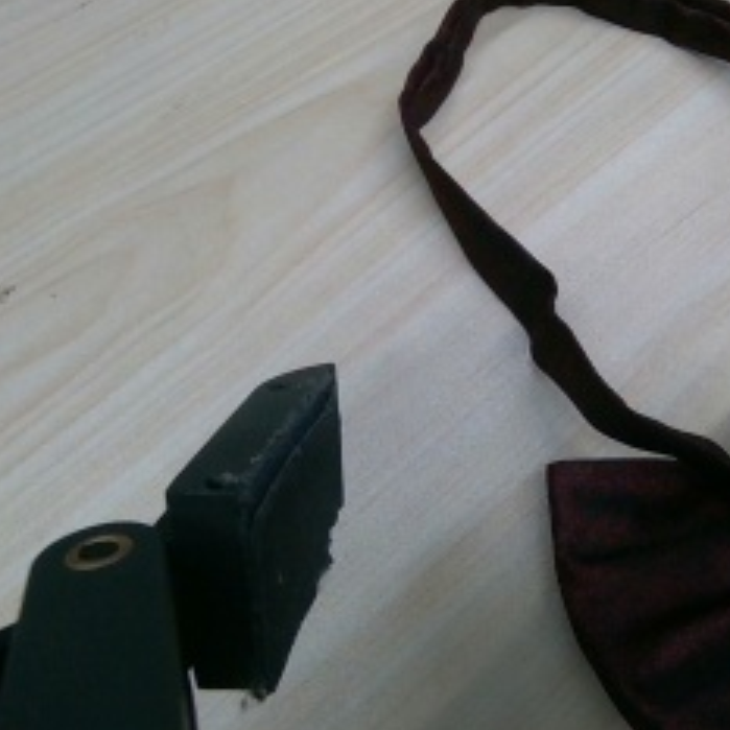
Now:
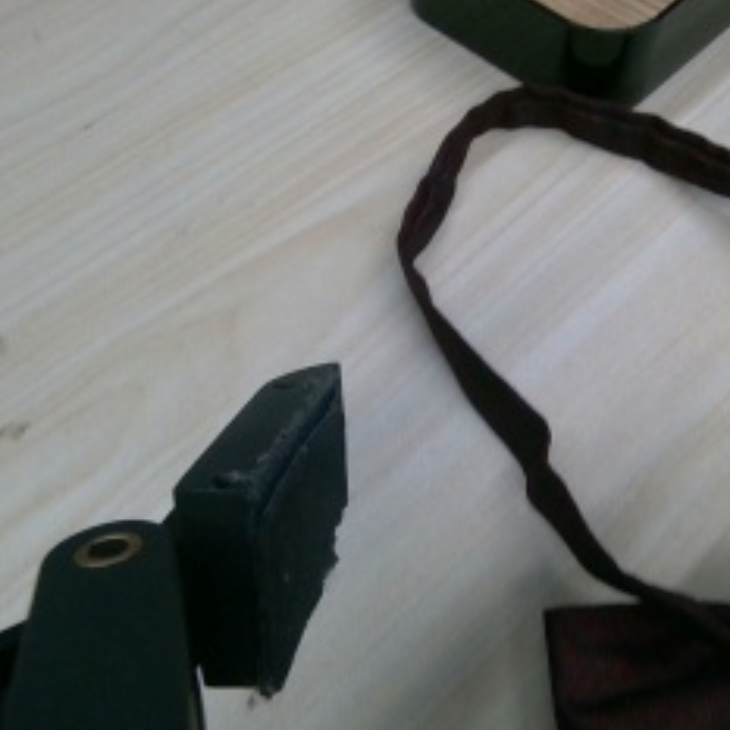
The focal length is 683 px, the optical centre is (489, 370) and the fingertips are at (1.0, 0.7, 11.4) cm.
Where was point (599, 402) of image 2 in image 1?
[611, 268]
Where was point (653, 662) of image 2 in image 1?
[663, 518]
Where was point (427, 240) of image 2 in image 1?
[433, 112]
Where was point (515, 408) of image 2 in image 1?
[521, 268]
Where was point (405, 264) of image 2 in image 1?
[410, 134]
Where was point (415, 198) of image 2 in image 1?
[417, 65]
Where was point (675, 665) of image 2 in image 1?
[686, 523]
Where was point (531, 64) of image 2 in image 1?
out of view
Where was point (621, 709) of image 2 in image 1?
[627, 560]
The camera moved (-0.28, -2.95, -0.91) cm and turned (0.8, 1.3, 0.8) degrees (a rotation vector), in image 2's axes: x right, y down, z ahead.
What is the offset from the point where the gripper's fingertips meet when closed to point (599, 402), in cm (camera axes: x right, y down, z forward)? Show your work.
In image 1: (611, 268)
Lens distortion: small
Corrected for the turn = (611, 268) rotated by (-0.8, -1.3, -0.8) degrees = (593, 277)
Disparity in y = 277 - 402 = -125 px
Pixels from centre = 277 - 370 = -93 px
Depth = (focal length * move down - pixels from centre * move ahead) / disparity = (683 * (-2.95) - (-93) * (-0.91)) / (-125) = (-2014.85 - 84.63) / (-125) = -2099.48 / (-125) = 16.8 cm
Right of the camera = (x - centre x) * depth / focal length = (599 - 489) * 16.8 / 683 = 2.7 cm
Down from the camera = (y - centre y) * depth / focal length = (402 - 370) * 16.8 / 683 = 0.8 cm
From the fingertips = (right, down, depth) - fingertips = (2.7, 0.8, 16.8) - (1.0, 0.7, 11.4) = (1.7, 0.1, 5.4) cm
Between the fingers? no
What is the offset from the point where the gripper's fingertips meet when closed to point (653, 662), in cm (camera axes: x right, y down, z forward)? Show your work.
In image 1: (663, 518)
Lens distortion: small
Corrected for the turn = (663, 518) rotated by (-0.8, -1.3, -0.8) degrees = (649, 525)
Disparity in y = 525 - 662 = -137 px
Pixels from centre = 525 - 370 = 155 px
Depth = (focal length * move down - pixels from centre * move ahead) / disparity = (683 * (-2.95) - 155 * (-0.91)) / (-137) = (-2014.85 - (-141.05)) / (-137) = -1873.8 / (-137) = 13.7 cm
Right of the camera = (x - centre x) * depth / focal length = (653 - 489) * 13.7 / 683 = 3.3 cm
Down from the camera = (y - centre y) * depth / focal length = (662 - 370) * 13.7 / 683 = 5.9 cm
From the fingertips = (right, down, depth) - fingertips = (3.3, 5.9, 13.7) - (1.0, 0.7, 11.4) = (2.3, 5.2, 2.3) cm
Between the fingers? no
